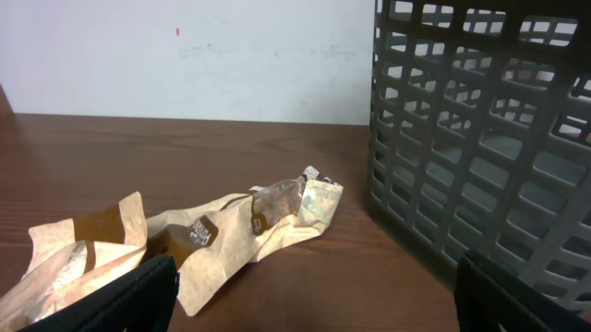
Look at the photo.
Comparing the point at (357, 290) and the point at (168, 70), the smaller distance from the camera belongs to the point at (357, 290).
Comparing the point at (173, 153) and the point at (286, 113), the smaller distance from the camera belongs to the point at (173, 153).
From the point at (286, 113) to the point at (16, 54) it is 51 cm.
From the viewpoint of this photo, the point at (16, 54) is 54 cm away.
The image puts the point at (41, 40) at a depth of 53 cm.
